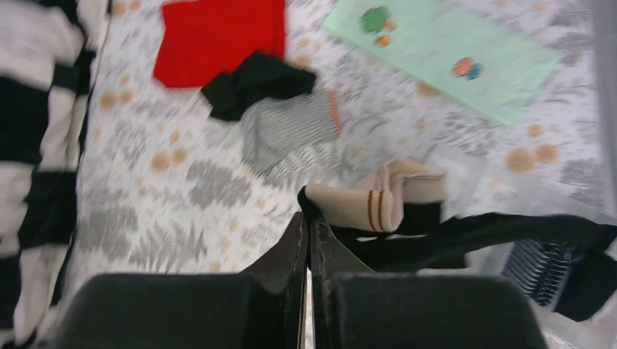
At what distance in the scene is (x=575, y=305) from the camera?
1.282ft

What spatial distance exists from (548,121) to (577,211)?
140mm

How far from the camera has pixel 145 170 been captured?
58.6 cm

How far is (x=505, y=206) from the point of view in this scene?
0.47m

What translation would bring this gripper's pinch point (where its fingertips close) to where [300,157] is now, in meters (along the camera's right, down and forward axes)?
(-0.019, -0.054, 0.390)

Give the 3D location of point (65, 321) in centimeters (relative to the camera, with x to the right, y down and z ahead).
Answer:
(-2.5, 1.5, 3.2)

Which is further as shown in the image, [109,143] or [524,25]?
[109,143]

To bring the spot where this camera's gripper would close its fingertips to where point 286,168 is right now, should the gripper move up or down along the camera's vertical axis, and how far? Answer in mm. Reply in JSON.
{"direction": "up", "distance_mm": 35}

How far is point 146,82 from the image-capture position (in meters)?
0.61

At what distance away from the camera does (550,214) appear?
1.515 feet

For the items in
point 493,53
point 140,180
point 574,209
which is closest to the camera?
point 574,209

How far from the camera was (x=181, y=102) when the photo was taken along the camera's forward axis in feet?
1.95

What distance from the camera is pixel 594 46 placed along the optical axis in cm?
48.3

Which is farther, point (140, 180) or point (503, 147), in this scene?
point (140, 180)

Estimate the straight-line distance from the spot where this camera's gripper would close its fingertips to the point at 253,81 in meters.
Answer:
0.39

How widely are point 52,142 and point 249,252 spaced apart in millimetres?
392

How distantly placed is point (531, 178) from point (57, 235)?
2.651 feet

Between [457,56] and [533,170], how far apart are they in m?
0.22

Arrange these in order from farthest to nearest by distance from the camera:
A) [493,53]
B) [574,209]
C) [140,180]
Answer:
1. [140,180]
2. [493,53]
3. [574,209]

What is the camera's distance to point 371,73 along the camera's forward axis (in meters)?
0.54

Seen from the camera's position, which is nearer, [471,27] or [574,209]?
[574,209]

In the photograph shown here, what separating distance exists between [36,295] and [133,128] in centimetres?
33.0

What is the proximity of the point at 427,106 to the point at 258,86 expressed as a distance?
0.28m

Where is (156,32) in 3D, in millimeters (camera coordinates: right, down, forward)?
(-310, -293, 625)

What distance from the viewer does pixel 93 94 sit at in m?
0.63

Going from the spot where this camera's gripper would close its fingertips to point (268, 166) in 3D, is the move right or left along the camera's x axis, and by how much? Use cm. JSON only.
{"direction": "left", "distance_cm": 7.3}

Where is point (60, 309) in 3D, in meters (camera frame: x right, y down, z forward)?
(-0.463, 0.242, 0.574)
